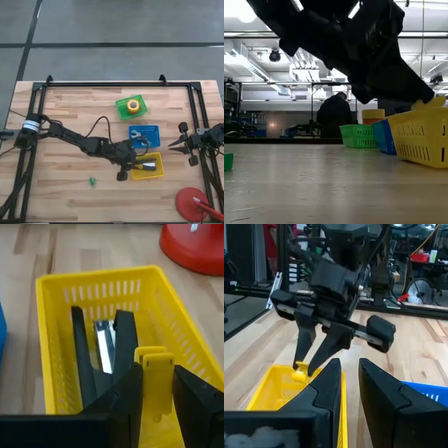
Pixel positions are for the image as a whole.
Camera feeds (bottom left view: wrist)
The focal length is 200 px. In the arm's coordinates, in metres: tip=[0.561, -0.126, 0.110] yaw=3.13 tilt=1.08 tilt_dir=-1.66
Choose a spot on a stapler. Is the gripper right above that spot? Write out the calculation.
Stapler: pixel (101, 358)
Where the gripper would land: (157, 373)
Offset right in the image ≈ -0.034 m
Offset up in the image ≈ 0.039 m
Image right, in the arm's axes = (cos(yaw), sin(yaw)) = (cos(3.13), sin(3.13)) = (-1.000, 0.012)
Image up, in the arm's axes = (-sin(yaw), cos(yaw)) = (-0.012, -1.000)
Move = offset right * image right + offset up * image up = -0.034 * (-1.000, 0.012) + 0.039 * (-0.012, -1.000) = (0.034, -0.039) m
New position = tip + move = (0.561, -0.126) + (0.034, -0.039) = (0.595, -0.165) m
Distance to move = sqrt(0.034^2 + (-0.039)^2) = 0.052 m
Lined up (within 0.02 m)? 0.052 >= 0.02, so no
